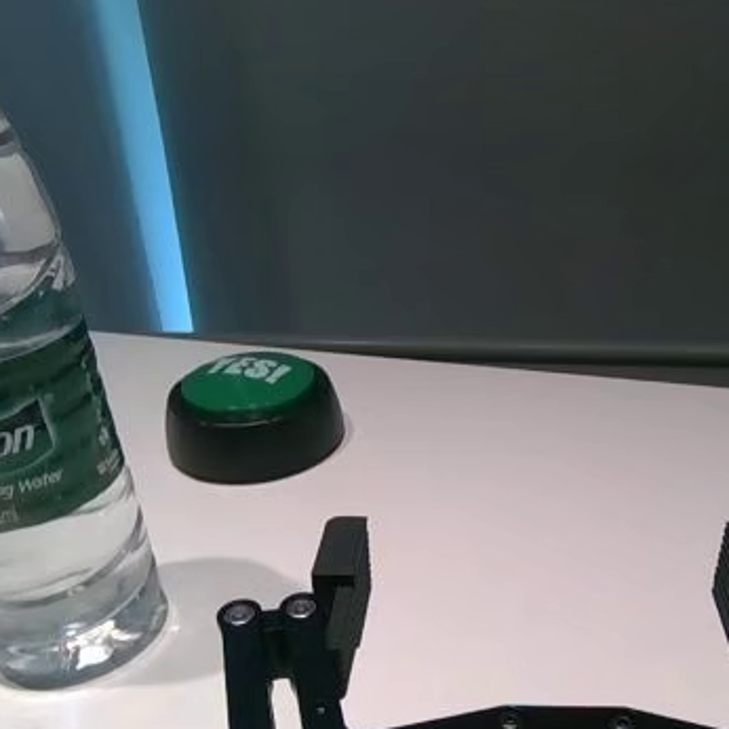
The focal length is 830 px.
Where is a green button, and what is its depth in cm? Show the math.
Position in the image: (239, 388)
Edge pixels: (182, 386), (310, 386)
Span in the image = 310 - 182 = 128 px
Actual span: about 6.0 cm
Distance from the camera = focal length * actual span / span in the image = 830 * 6.0 / 128 = 38.9 cm
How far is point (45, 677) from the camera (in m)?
0.271
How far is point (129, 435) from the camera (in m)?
0.418
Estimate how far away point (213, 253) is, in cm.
73.5
